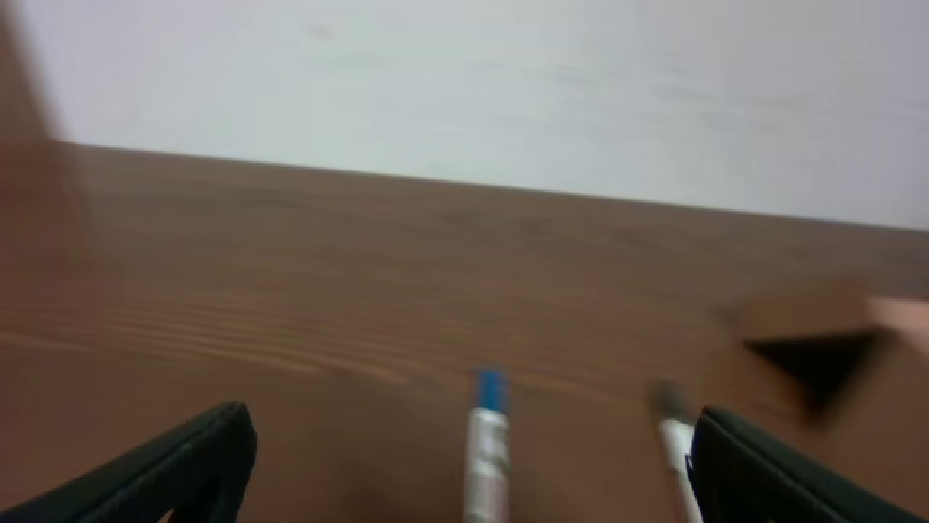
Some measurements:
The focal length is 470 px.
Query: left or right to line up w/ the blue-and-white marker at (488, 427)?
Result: The answer is right.
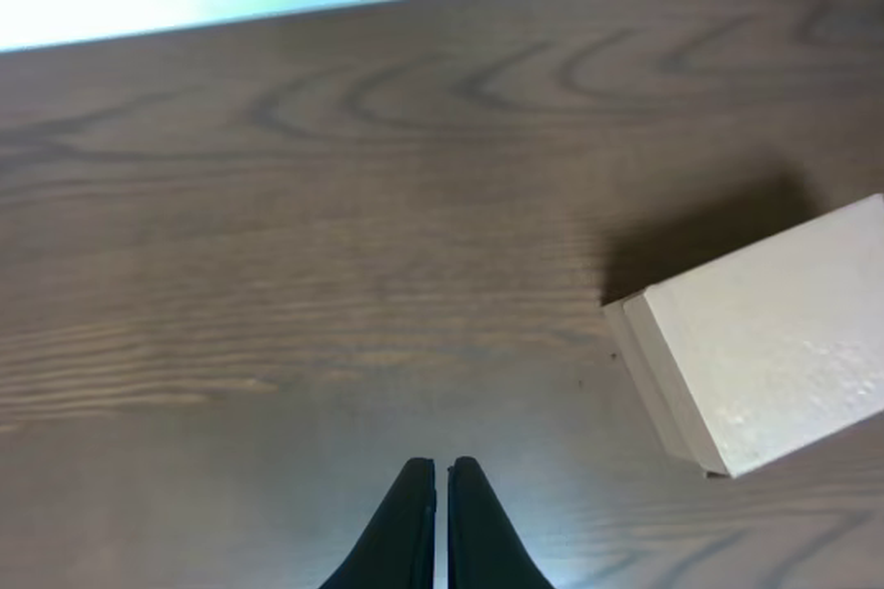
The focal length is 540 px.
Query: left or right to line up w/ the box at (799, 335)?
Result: The answer is right.
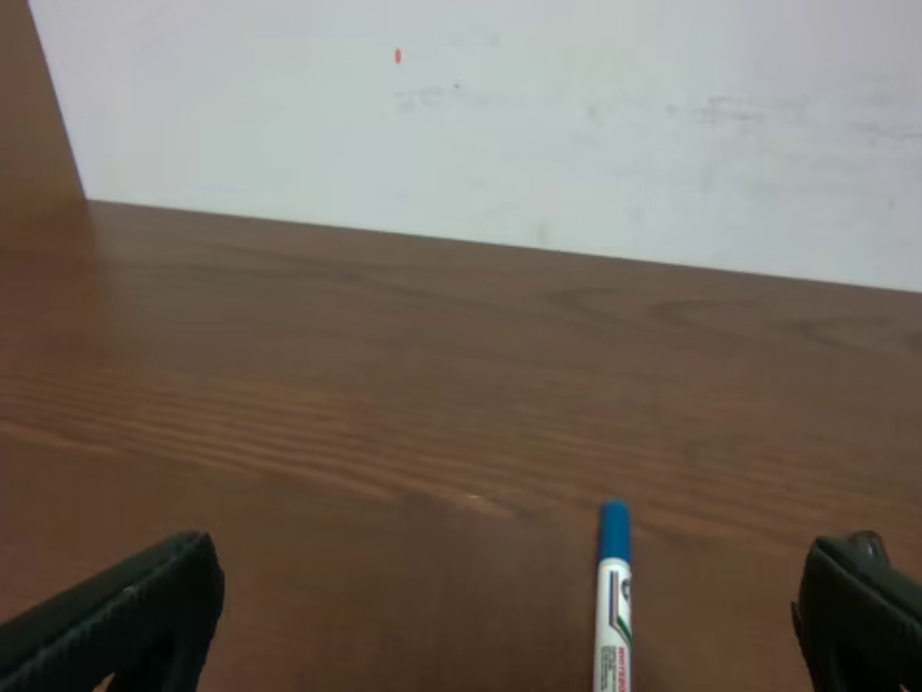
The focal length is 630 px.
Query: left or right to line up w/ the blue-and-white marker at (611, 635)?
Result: The answer is right.
